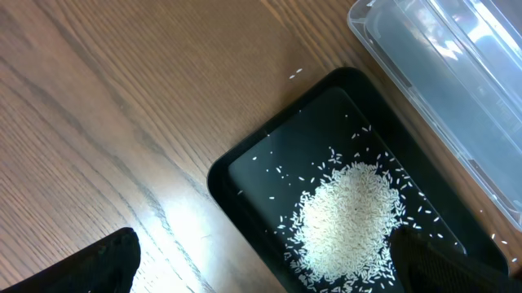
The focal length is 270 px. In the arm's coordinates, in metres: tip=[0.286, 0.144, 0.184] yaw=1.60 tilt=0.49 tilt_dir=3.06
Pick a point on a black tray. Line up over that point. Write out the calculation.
Black tray: pixel (341, 107)
Going straight down, the gripper lands at: (251, 184)
Offset right in the image ≈ 0.097 m
Offset up in the image ≈ 0.084 m
Image right, in the arm's axes = (cos(yaw), sin(yaw)) = (cos(1.60), sin(1.60)) = (-0.029, 1.000)
Image up, in the arm's axes = (-sin(yaw), cos(yaw)) = (-1.000, -0.029)
Move = offset right × image right + offset up × image up = 0.097 × (-0.029, 1.000) + 0.084 × (-1.000, -0.029) = (-0.087, 0.095) m
New position = tip + move = (0.286, 0.144) + (-0.087, 0.095) = (0.199, 0.239) m
Length of the move = √((-0.087)² + 0.095²) = 0.129 m
Lined up to begin with (within 0.02 m)? 0.129 ≥ 0.02, so no
